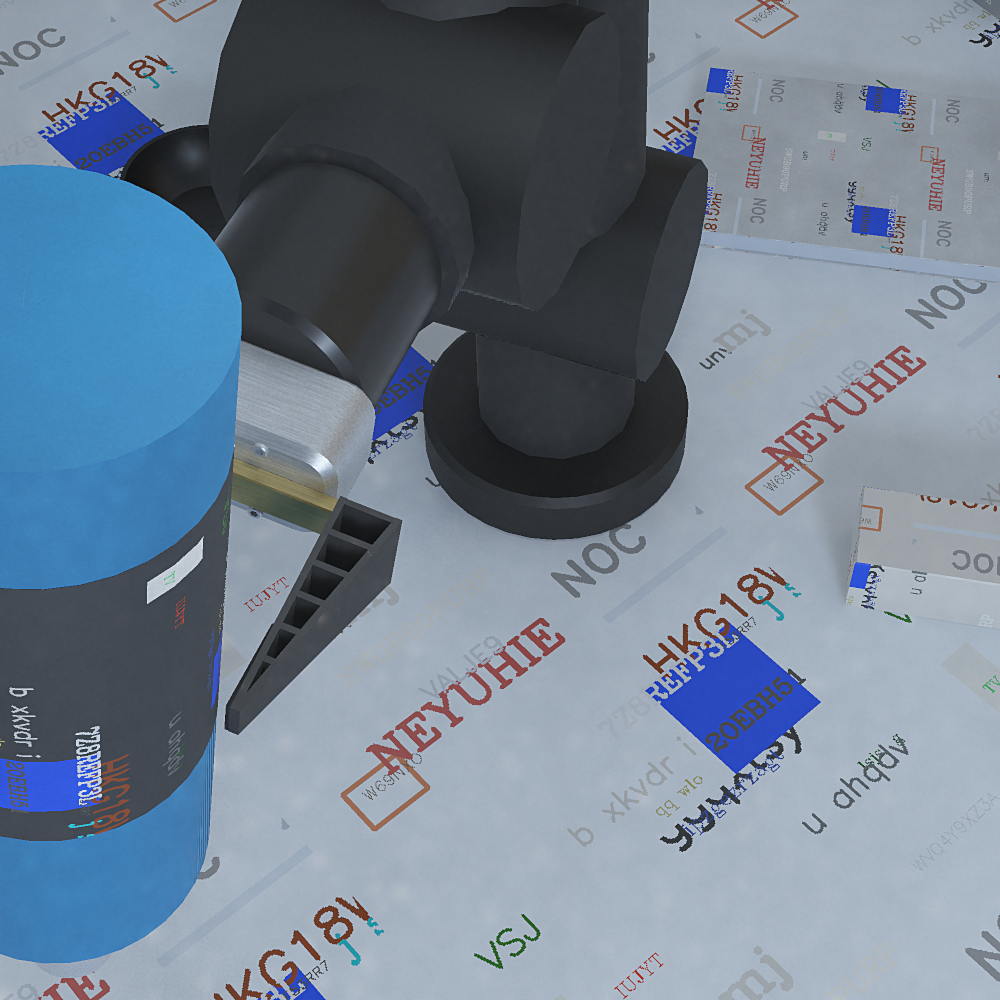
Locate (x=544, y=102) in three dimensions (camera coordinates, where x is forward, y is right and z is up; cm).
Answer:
(60.9, 1.5, 13.2)

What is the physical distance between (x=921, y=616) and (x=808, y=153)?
332 mm

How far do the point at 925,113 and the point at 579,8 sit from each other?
0.554 metres

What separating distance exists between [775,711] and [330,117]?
1.372 ft

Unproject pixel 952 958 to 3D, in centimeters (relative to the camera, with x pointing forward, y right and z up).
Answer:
(82.3, 20.3, -20.6)

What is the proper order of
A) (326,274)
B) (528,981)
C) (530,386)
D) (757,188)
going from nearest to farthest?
(326,274), (528,981), (530,386), (757,188)

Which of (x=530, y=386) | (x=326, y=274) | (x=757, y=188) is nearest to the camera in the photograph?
(x=326, y=274)

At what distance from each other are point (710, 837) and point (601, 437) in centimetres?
21.6

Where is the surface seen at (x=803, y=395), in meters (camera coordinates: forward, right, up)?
(1.023, 0.169, 0.058)

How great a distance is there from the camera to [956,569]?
0.904 metres

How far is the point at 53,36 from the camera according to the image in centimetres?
122.2

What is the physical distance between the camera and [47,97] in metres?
1.185

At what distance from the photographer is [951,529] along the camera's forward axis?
0.919 meters

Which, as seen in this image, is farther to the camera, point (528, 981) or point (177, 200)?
point (177, 200)

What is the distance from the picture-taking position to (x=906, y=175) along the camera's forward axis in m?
1.108

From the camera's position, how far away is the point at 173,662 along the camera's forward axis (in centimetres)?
44.0

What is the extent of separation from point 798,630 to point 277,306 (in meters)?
0.448

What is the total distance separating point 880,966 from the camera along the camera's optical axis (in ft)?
2.694

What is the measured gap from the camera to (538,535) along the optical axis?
3.148 ft

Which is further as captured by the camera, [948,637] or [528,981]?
[948,637]

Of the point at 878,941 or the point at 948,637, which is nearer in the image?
the point at 878,941

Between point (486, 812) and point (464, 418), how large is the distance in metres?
0.217

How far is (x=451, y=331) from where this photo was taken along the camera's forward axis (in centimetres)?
105.6
